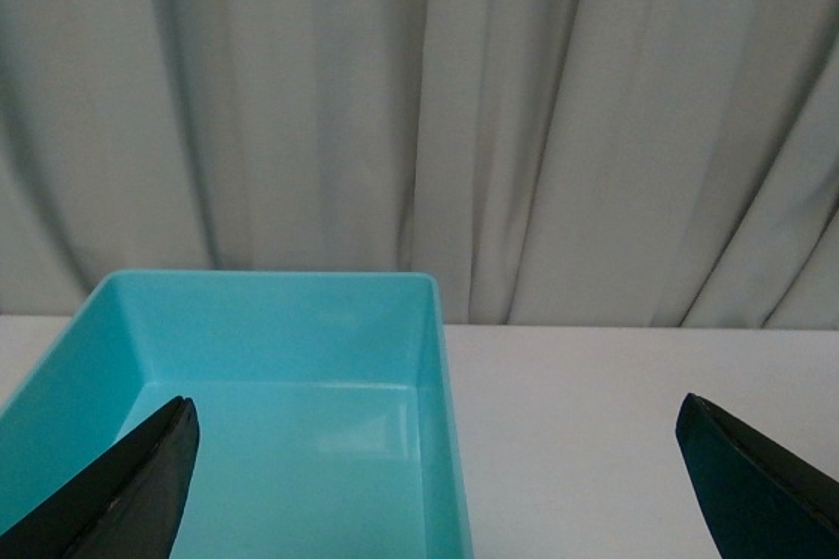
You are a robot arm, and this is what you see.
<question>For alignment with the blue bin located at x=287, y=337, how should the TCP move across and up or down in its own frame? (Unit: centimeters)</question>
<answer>7.4 centimeters left and 19.6 centimeters down</answer>
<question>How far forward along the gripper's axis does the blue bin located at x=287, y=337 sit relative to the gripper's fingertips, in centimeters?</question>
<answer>approx. 29.0 centimeters</answer>
